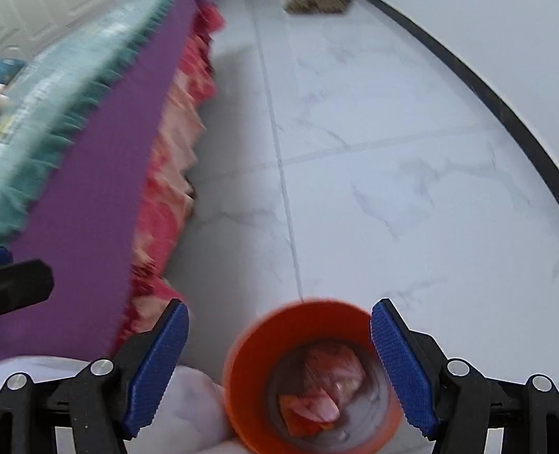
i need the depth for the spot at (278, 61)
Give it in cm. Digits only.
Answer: 131.9
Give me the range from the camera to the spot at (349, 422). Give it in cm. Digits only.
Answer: 50.6
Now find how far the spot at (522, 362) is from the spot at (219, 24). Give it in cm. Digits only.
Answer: 162.2
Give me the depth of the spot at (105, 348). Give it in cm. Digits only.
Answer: 32.7
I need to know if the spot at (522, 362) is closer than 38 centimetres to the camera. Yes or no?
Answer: no
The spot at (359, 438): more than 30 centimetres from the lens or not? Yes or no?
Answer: yes
